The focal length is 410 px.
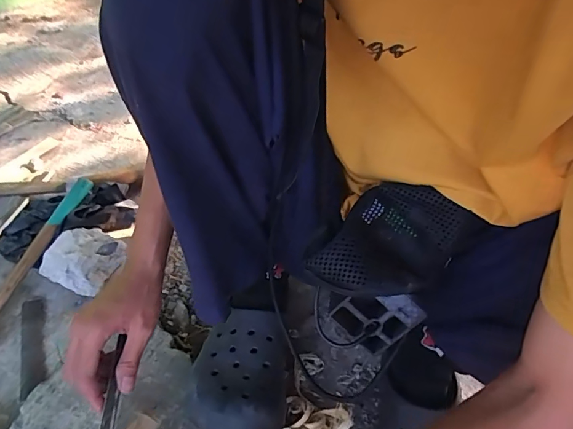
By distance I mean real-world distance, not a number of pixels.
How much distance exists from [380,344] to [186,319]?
36.8 cm

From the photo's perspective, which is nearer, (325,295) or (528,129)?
(528,129)

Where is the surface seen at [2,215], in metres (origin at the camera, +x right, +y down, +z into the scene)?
(-0.482, 0.002, 0.700)

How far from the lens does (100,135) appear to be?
0.88 meters

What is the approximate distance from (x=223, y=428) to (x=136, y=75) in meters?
0.36

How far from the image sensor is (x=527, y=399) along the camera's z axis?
0.27 m

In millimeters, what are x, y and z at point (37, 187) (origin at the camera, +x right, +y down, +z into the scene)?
(-446, -48, 738)

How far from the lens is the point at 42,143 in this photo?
32.78 inches

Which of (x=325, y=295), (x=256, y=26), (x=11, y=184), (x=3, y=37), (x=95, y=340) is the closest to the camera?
(x=256, y=26)

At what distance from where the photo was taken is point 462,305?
1.404 ft

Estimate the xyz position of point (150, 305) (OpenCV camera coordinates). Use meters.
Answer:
(-0.151, 0.102, 0.459)

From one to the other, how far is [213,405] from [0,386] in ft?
0.98

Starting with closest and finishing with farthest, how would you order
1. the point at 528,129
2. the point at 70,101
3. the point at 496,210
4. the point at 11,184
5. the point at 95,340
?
the point at 528,129, the point at 496,210, the point at 95,340, the point at 11,184, the point at 70,101

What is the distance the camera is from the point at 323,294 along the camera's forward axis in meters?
0.65

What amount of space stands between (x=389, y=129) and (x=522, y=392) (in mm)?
215

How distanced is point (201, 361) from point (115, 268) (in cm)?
23.6

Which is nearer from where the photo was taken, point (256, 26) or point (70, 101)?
point (256, 26)

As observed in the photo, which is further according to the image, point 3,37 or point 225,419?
point 3,37

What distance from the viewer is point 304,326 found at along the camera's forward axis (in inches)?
24.55

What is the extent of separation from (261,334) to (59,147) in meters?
0.61

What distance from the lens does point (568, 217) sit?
240 millimetres

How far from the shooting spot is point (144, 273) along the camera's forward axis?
1.539 feet

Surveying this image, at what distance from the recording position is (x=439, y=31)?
0.786 ft
